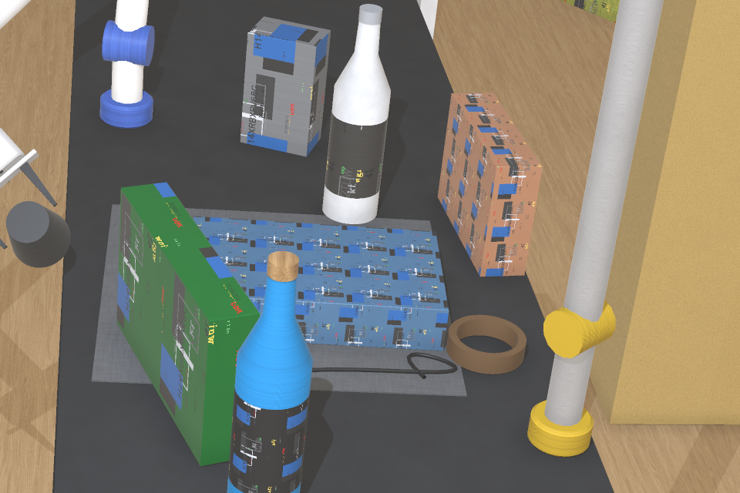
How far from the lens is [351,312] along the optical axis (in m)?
2.06

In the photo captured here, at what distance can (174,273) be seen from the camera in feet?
6.05

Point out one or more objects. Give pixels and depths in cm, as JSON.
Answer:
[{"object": "box", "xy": [181, 316], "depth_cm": 184.1}, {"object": "cup", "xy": [37, 234], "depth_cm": 203.9}]

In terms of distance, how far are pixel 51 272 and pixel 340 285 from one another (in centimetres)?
182.4

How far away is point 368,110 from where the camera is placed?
2.27 m

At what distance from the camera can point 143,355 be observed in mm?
1991

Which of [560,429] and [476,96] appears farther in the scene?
[476,96]

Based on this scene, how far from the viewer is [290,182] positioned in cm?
244.5

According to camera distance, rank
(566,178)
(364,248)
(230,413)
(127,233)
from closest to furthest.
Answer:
(230,413)
(127,233)
(364,248)
(566,178)

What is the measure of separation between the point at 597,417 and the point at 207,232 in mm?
1541

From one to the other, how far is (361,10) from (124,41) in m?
0.43

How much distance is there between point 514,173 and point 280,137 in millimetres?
454

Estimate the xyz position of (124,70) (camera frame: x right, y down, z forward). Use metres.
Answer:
(-0.358, -0.257, 2.508)

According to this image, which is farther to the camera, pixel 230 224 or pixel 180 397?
pixel 230 224

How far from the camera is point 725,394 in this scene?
348.7 cm

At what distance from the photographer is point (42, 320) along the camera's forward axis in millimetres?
3619

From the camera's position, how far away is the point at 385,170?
8.221ft

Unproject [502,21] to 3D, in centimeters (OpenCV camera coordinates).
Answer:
(41.0, -69.8, 533.9)
